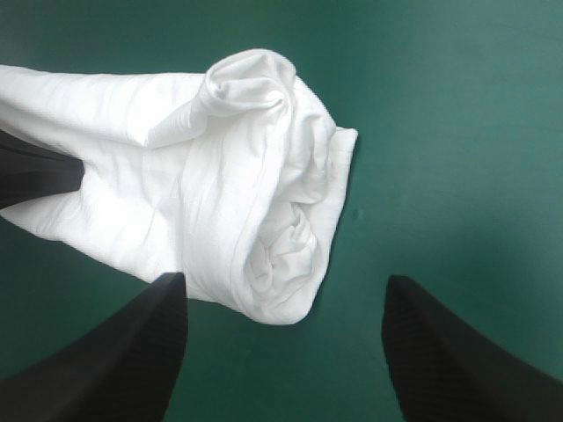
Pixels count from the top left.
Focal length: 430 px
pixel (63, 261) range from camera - 13.2 inches
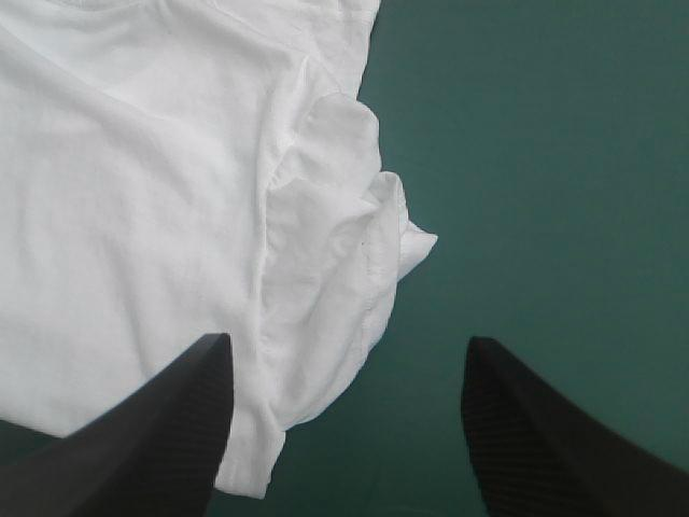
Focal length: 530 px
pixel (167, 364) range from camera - 12.2 inches
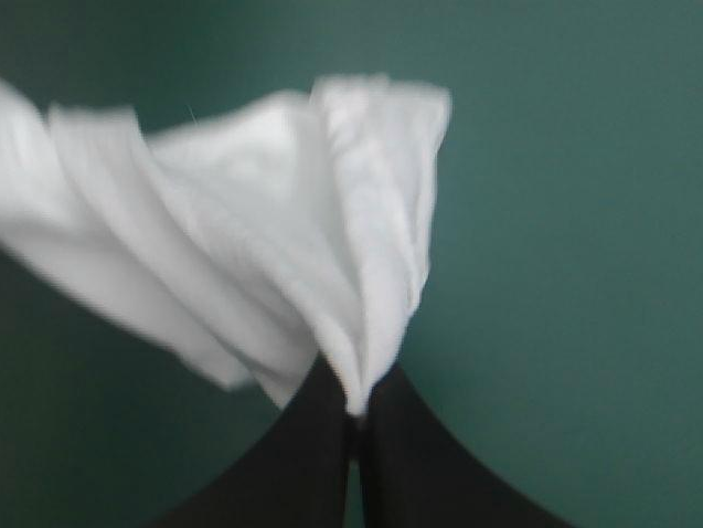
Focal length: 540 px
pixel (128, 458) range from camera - 9.8 inches
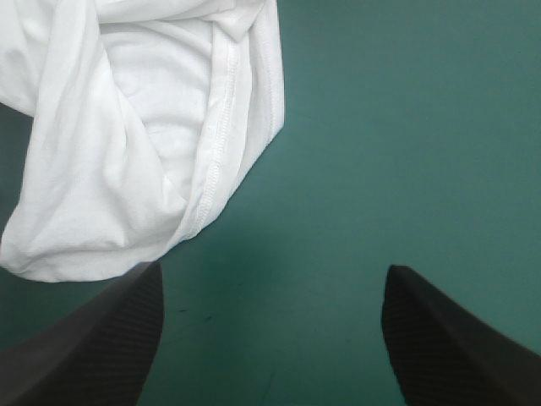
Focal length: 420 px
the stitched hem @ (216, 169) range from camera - 11.9 inches
